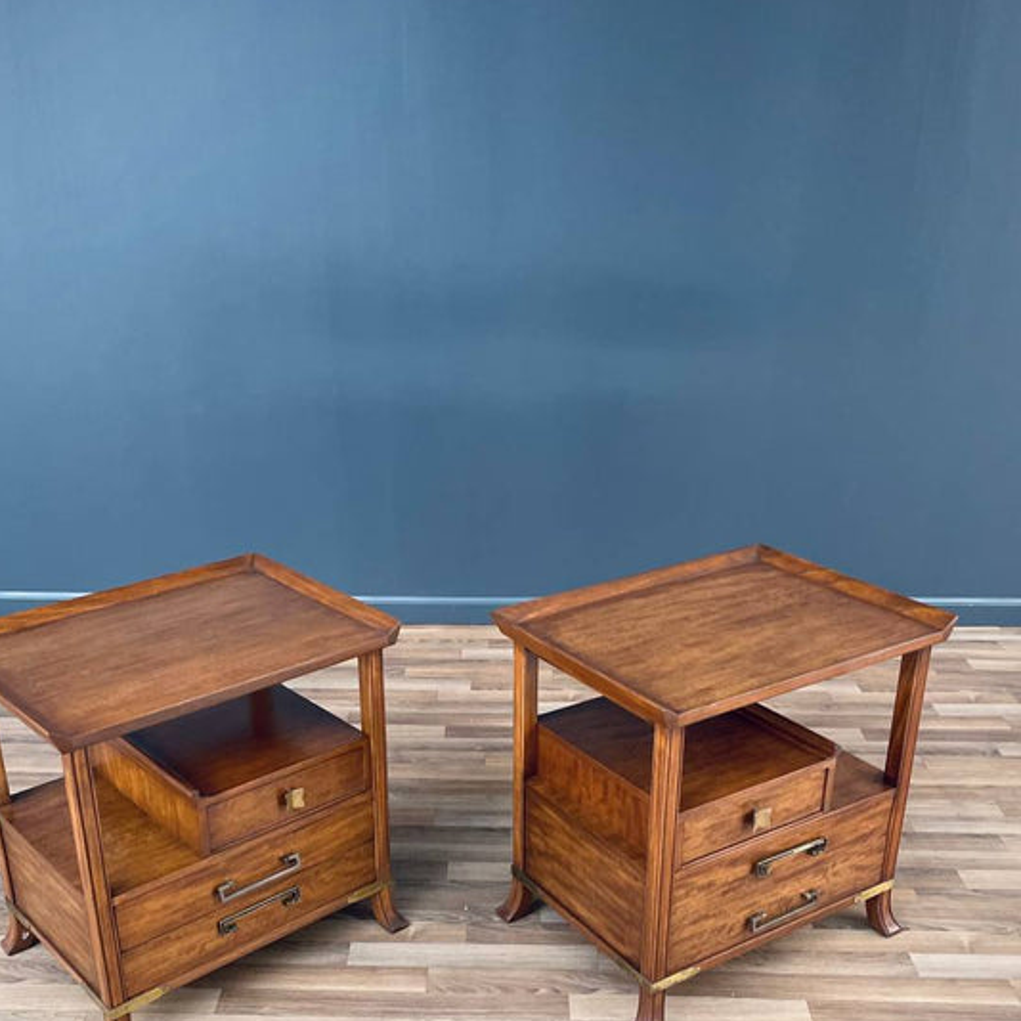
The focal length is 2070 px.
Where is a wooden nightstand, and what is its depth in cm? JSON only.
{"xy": [180, 775], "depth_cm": 348.4}
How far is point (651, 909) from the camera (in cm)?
341.7
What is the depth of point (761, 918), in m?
3.56
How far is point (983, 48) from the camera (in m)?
4.56
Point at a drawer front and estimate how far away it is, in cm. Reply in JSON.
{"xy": [241, 872], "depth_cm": 351.6}
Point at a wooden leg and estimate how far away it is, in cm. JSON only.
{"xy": [658, 876], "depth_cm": 338.7}
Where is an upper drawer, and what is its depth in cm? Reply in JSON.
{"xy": [716, 775], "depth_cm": 349.5}
